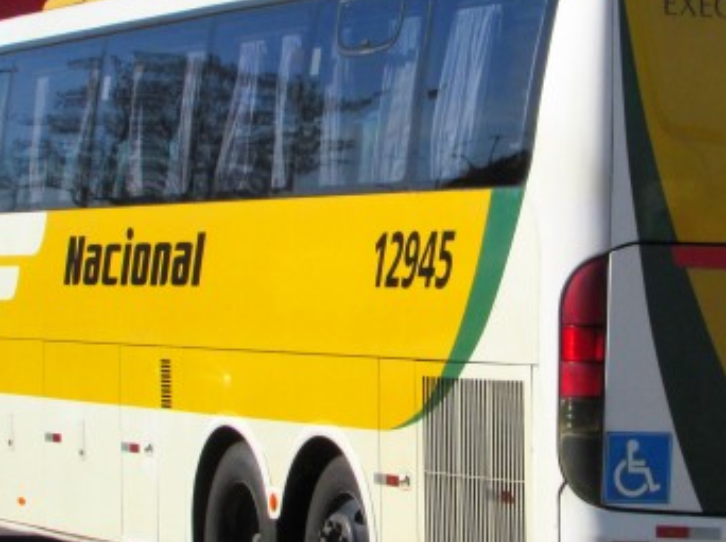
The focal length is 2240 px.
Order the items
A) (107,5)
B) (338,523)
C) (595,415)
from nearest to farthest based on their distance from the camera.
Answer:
(595,415), (338,523), (107,5)

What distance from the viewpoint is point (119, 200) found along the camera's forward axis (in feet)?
46.0

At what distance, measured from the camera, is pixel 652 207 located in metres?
9.66

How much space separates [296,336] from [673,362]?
283 centimetres

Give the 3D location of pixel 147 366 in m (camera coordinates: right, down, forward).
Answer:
(-1.31, 0.58, 13.65)

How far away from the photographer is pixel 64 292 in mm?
14630

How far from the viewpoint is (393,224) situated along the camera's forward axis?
1106 cm

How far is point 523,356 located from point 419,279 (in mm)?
1035

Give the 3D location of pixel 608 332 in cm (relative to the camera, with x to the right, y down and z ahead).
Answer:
(105, 26, 960)

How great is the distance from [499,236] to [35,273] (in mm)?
5673

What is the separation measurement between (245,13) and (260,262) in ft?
4.98

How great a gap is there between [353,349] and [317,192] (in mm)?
958

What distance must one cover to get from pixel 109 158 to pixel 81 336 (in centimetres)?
118

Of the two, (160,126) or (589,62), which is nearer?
(589,62)

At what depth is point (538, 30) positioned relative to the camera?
10.1 metres

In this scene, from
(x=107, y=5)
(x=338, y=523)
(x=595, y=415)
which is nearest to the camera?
(x=595, y=415)

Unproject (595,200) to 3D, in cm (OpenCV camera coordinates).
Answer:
(100, -30, 963)

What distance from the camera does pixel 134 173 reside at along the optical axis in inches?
547

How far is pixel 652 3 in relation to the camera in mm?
9767

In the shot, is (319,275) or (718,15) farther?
(319,275)

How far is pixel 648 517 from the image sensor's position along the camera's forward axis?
9.57 metres

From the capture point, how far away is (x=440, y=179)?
1072 cm
